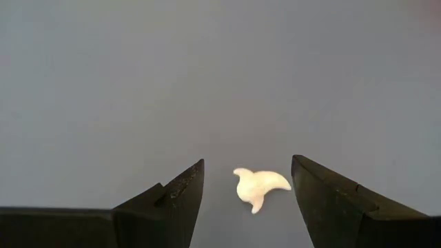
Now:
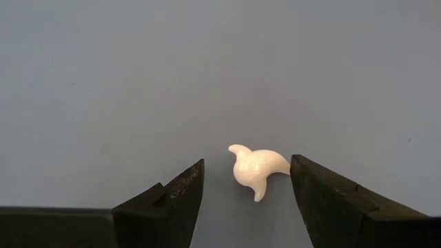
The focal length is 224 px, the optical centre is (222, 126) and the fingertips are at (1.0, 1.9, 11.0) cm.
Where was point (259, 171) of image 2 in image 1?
[259, 187]
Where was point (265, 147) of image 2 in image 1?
[265, 167]
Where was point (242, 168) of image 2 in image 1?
[244, 186]
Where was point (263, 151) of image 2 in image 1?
[264, 172]
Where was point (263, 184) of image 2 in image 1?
[262, 198]
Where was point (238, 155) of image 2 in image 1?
[242, 176]
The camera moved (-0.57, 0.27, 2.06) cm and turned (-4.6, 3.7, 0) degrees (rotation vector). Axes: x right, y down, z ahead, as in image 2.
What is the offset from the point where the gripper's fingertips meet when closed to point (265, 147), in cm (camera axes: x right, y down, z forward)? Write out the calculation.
In image 1: (265, 167)
Lens distortion: small
Corrected for the turn = (265, 167) rotated by (4.6, -3.7, 0) degrees = (250, 148)
Disparity in x = 250 - 265 = -15 px
Pixels from centre = 250 - 222 = 28 px
Depth = (focal length · move right - pixels from centre · move ahead) / disparity = (224 · (-0.57) - 28 · 2.06) / (-15) = (-127.68 - 57.68) / (-15) = -185.36 / (-15) = 12.4 cm
Right of the camera = (x - centre x) · depth / focal length = (265 - 222) · 12.4 / 224 = 2.4 cm
Down from the camera = (y - centre y) · depth / focal length = (147 - 126) · 12.4 / 224 = 1.2 cm
Offset = (right, down, depth) - fingertips = (2.4, 1.2, 12.4) - (1.0, 1.9, 11.0) = (1.4, -0.7, 1.4) cm
Between the fingers? no
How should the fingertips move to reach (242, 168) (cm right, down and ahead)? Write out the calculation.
In image 1: (244, 186)
Lens distortion: small
Corrected for the turn = (244, 186) rotated by (4.6, -3.7, 0) degrees = (229, 167)
Disparity in x = 229 - 242 = -13 px
Pixels from centre = 229 - 222 = 7 px
Depth = (focal length · move right - pixels from centre · move ahead) / disparity = (224 · (-0.57) - 7 · 2.06) / (-13) = (-127.68 - 14.42) / (-13) = -142.1 / (-13) = 10.9 cm
Right of the camera = (x - centre x) · depth / focal length = (242 - 222) · 10.9 / 224 = 1.0 cm
Down from the camera = (y - centre y) · depth / focal length = (168 - 126) · 10.9 / 224 = 2.0 cm
Offset = (right, down, depth) - fingertips = (1.0, 2.0, 10.9) - (1.0, 1.9, 11.0) = (0.0, 0.1, -0.1) cm
Between the fingers? yes
